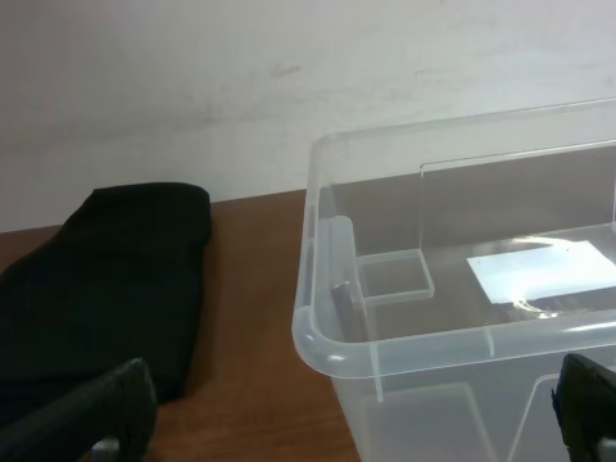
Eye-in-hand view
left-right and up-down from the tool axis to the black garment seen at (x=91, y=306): left 227 mm, down 138 mm
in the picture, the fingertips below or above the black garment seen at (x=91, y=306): below
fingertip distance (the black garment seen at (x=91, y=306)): 342 mm
